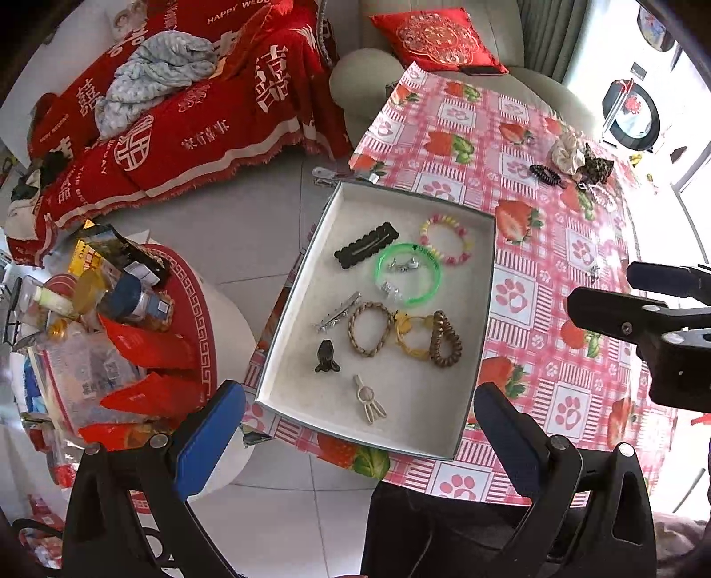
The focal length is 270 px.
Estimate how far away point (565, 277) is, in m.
0.313
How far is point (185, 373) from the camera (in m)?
0.459
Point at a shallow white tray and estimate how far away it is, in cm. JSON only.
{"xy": [425, 400], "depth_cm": 27.6}
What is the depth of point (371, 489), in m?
0.722
